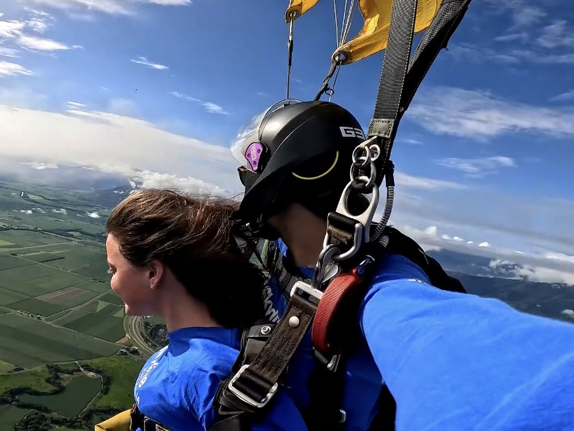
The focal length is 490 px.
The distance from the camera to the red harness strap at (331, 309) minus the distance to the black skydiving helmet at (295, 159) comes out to -10.5 in.
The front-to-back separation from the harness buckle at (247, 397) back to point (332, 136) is 6.4 in.
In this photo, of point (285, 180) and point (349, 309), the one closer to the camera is point (349, 309).
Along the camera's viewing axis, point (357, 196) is 29.3 in out.
